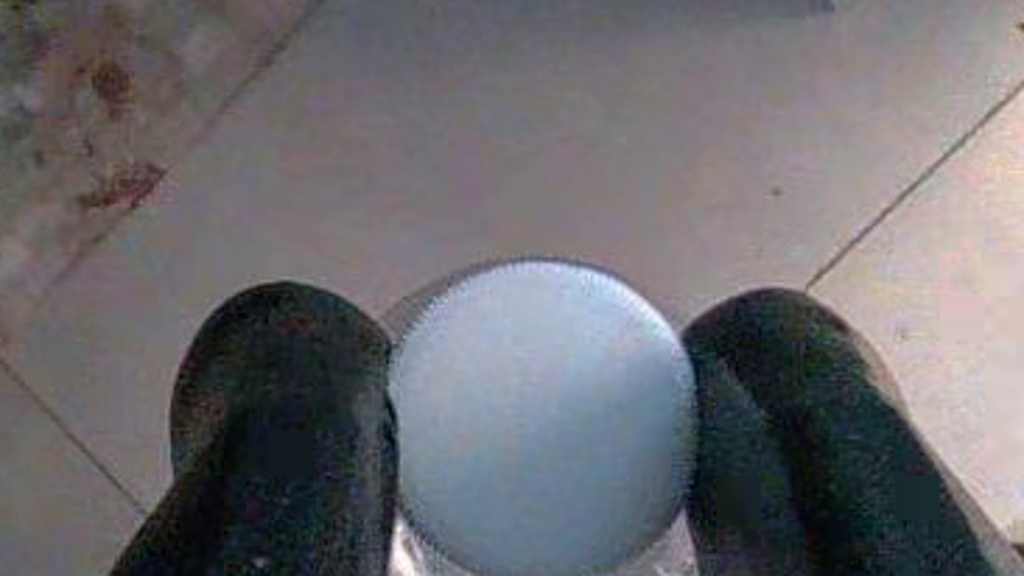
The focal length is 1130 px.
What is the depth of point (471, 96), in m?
0.653
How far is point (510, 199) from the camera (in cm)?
65.4
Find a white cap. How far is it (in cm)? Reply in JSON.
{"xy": [546, 468], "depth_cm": 9.4}
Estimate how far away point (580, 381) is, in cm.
9.7
